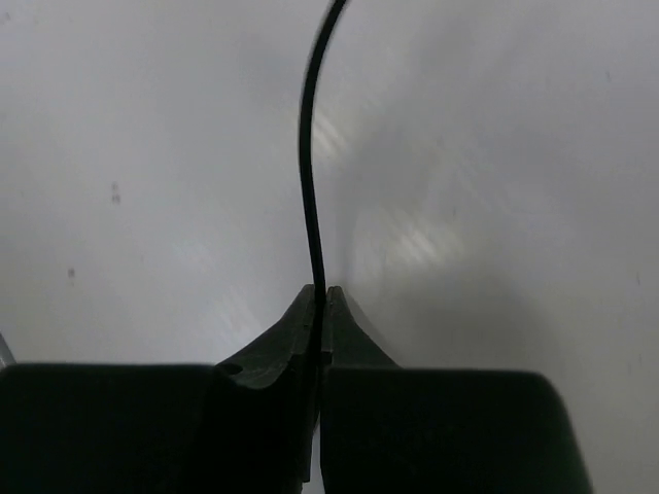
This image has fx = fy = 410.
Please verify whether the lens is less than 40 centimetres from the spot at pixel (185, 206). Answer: yes
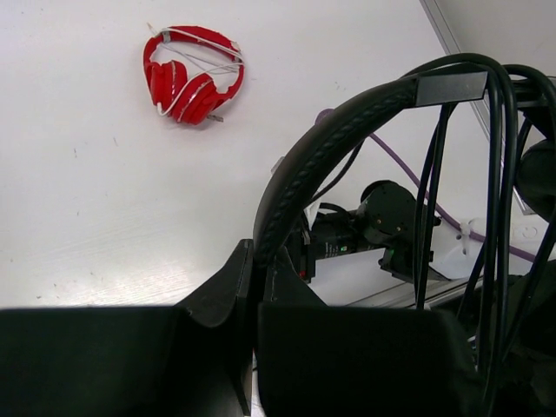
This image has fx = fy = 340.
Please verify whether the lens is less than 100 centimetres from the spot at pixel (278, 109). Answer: yes
